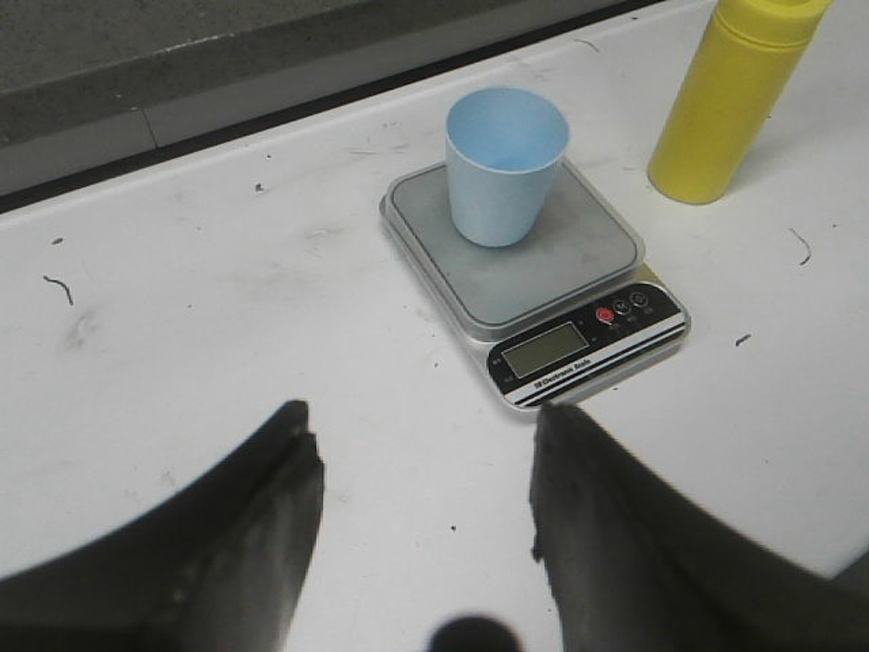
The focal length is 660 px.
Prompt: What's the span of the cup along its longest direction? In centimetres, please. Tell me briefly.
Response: The object referred to as the cup is roughly 9.9 cm long.

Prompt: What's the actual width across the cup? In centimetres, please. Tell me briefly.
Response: The estimated width of the cup is 6.5 cm.

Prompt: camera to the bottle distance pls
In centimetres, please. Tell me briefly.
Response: The z-distance from the camera to the bottle is 41.4 cm.

